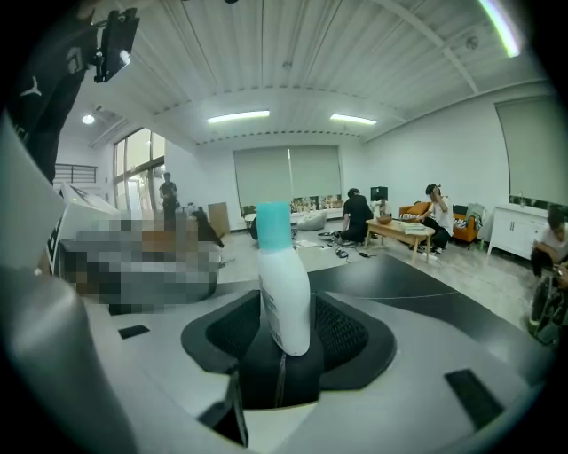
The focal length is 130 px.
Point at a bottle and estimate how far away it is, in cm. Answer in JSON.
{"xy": [282, 277], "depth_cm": 7.6}
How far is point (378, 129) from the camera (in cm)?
300.7
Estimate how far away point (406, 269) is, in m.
0.193
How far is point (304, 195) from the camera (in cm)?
427.9
